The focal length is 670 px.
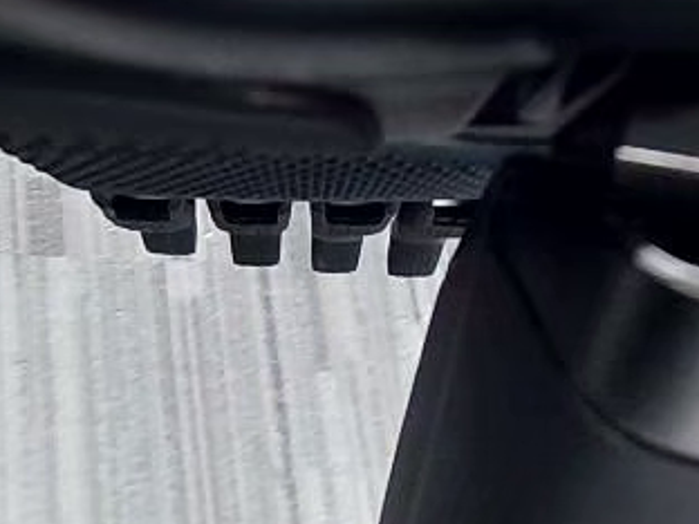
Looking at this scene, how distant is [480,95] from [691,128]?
1.5cm

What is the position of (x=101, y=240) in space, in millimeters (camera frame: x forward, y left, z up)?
(642, 242, 20)

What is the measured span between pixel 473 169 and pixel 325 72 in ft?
0.072

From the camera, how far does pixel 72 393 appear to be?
582 millimetres

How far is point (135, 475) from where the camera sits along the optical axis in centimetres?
57.6

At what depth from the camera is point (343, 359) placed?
700 mm

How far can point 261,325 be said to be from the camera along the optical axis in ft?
2.223

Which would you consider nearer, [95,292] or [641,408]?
[641,408]

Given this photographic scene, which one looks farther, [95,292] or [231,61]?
[95,292]

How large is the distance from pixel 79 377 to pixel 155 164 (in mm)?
575

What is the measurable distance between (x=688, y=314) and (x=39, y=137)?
55 mm

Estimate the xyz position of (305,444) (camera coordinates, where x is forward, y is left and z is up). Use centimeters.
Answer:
(65.1, 4.4, -18.3)

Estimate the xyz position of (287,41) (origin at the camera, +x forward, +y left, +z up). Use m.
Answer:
(0.049, 0.004, 0.015)

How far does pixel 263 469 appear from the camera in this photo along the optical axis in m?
0.626

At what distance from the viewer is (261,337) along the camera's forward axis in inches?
26.49

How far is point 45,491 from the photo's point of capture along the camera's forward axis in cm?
54.6

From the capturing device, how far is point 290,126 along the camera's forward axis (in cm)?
5.6

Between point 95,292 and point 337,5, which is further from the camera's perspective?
point 95,292

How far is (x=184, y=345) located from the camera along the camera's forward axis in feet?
2.091

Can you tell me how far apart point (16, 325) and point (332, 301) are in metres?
0.314

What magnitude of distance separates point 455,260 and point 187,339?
607 mm
